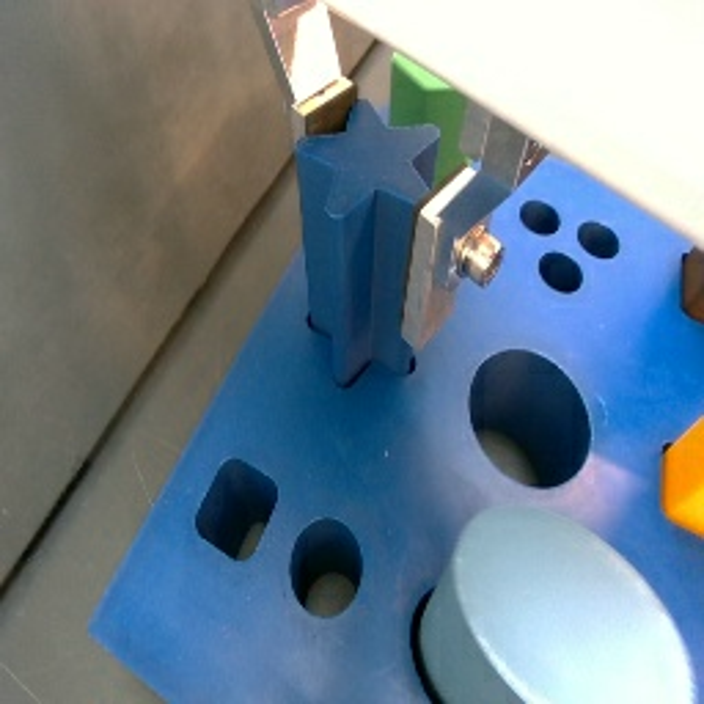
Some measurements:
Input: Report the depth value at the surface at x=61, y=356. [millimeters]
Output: Roughly 197 millimeters from the viewpoint.
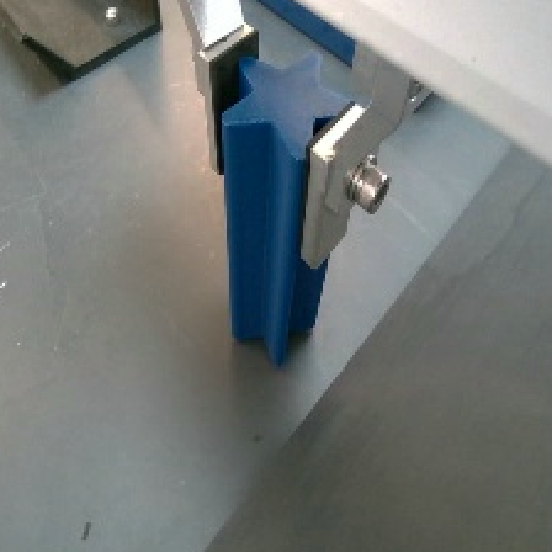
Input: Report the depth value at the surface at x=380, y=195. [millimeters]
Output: Roughly 109 millimeters from the viewpoint.
